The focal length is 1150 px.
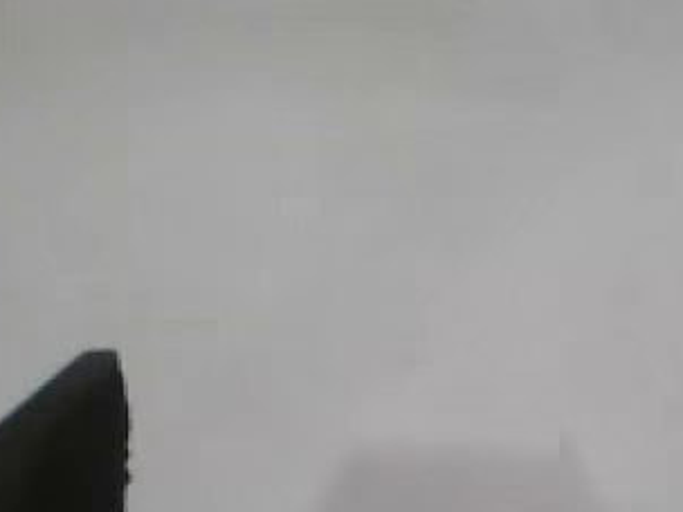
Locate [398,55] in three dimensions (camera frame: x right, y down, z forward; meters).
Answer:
(0.021, -0.076, 0.428)

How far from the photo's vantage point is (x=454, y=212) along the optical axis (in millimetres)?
412

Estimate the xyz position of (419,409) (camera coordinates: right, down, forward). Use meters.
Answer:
(0.027, 0.052, 0.398)

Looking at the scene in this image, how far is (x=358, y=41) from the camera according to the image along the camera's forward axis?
1.411 feet

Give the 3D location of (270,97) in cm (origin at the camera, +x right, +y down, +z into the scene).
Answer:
(-2.6, -5.9, 42.8)

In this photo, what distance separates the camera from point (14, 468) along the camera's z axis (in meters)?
0.098

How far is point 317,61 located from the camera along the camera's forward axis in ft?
1.410

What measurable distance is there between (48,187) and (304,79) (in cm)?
10.0

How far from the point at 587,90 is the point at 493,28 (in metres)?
0.043

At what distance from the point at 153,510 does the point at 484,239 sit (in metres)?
0.144

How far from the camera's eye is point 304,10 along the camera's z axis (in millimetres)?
435

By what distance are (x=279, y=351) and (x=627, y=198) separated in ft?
0.442

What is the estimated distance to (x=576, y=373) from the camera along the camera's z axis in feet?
1.300

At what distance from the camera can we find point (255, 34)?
435mm

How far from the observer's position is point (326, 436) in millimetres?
399

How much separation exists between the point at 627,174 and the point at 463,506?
130mm

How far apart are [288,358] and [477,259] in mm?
74

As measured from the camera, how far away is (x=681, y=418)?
390 millimetres
